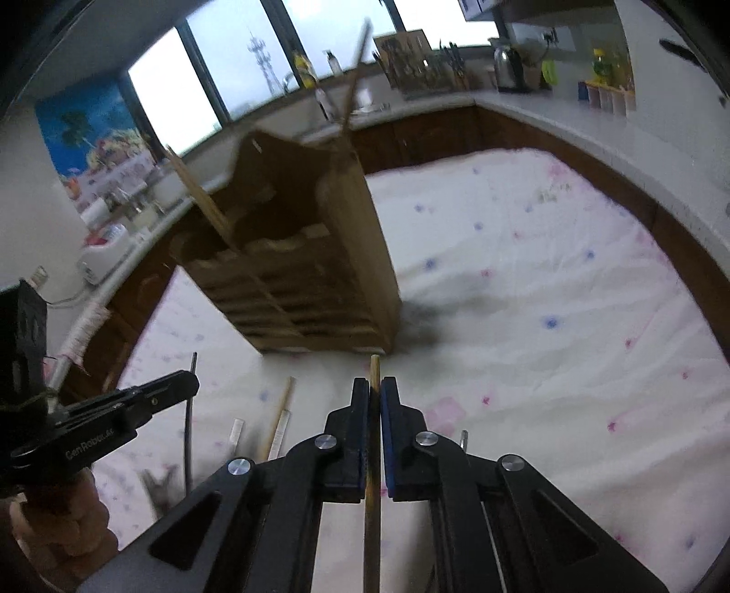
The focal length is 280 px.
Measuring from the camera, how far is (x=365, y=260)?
0.557 ft

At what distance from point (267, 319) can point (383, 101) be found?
59.38 inches

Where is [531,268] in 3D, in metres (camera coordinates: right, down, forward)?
(0.143, -0.038, 0.218)

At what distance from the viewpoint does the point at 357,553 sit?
0.387 ft

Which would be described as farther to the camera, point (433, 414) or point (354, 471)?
point (433, 414)

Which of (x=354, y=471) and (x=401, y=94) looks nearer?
(x=354, y=471)

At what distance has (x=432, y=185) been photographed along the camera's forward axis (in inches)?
14.64

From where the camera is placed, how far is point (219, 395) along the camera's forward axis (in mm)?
233

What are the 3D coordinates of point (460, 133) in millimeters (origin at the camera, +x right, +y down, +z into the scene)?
(348, -692, 889)

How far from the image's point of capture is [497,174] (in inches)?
13.48

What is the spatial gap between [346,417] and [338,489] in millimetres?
28

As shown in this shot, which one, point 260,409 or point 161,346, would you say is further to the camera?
point 161,346

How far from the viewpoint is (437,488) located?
58 mm

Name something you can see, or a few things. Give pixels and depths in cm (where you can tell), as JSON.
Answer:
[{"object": "wooden chopstick", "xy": [374, 370]}, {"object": "pale stick", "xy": [280, 410], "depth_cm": 20.3}]

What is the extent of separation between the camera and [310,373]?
0.720 ft

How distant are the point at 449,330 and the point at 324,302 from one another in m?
0.095

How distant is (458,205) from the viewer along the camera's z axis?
319mm

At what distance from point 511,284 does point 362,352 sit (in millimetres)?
137
